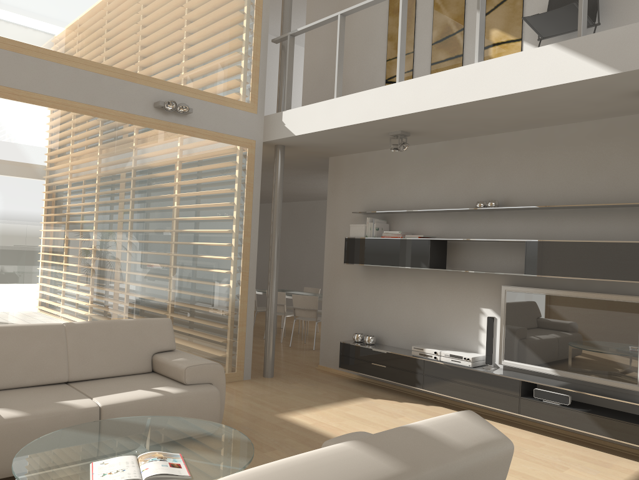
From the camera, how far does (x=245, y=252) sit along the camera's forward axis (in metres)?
6.20

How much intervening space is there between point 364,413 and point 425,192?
2.40 meters

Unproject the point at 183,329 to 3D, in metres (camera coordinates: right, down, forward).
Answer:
(-1.40, 0.92, 5.69)

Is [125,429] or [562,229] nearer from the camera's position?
[125,429]

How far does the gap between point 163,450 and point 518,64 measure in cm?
351

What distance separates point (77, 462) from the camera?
272 cm

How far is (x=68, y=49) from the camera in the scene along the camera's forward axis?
489 centimetres

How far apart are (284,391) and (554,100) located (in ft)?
12.3

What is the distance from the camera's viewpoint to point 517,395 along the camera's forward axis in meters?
4.78

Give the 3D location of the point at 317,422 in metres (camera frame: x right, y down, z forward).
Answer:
(-0.02, 1.57, 4.79)

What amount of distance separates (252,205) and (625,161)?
12.1 ft

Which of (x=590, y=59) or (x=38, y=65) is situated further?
(x=38, y=65)

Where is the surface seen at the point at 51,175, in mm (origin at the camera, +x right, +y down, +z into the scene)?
(-2327, -561, 4804)

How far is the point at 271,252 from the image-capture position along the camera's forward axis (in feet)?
21.1

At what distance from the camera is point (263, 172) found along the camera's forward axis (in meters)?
8.73

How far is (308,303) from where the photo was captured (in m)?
8.45

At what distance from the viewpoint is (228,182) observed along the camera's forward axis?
603 cm

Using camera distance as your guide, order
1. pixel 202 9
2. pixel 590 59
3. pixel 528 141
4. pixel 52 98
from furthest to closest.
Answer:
pixel 202 9
pixel 528 141
pixel 52 98
pixel 590 59

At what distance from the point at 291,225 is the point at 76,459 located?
1092cm

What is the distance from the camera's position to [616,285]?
4.52 metres

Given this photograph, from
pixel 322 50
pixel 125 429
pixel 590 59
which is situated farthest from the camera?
pixel 322 50

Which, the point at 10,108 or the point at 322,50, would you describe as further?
the point at 322,50

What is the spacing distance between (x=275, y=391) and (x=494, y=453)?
398 cm
